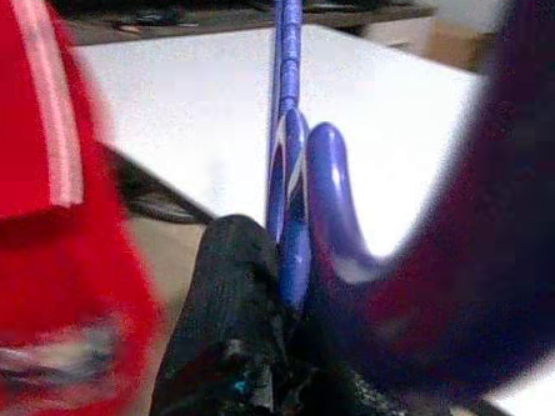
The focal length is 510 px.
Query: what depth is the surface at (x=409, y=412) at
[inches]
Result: 2.4
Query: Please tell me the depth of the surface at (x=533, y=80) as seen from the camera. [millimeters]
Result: 45
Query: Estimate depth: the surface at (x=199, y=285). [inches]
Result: 2.9
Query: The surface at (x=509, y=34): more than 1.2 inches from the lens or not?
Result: yep
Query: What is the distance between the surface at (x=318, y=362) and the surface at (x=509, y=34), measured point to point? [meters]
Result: 0.044
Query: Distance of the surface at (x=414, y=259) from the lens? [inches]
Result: 2.2
